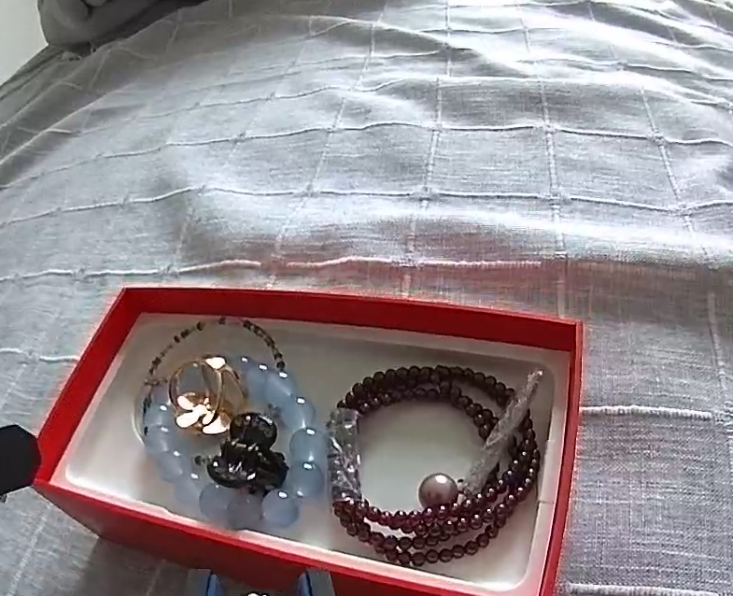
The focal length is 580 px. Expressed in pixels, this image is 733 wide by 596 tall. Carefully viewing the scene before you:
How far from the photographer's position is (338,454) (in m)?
0.170

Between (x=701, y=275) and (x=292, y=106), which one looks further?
(x=292, y=106)

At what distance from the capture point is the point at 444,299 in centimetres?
26.0

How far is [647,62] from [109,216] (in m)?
0.440

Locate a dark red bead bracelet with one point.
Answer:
(445, 521)

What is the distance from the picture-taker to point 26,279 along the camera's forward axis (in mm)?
358

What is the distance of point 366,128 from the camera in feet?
1.241

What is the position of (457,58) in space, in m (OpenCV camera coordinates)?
(0.079, -0.197, 0.439)

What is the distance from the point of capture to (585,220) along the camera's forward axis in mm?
283

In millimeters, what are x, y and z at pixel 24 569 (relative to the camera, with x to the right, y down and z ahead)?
(-150, 115, 200)

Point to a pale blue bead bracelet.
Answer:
[305,451]

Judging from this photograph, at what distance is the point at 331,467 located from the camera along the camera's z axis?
0.168m

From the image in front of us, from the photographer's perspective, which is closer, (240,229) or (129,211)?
(240,229)

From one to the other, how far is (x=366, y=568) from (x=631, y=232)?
21.0 cm

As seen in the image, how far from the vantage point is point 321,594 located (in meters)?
0.098

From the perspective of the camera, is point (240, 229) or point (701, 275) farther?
point (240, 229)

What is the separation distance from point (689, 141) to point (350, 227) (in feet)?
0.744

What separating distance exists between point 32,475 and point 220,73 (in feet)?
1.590

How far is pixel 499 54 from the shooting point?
44.0cm
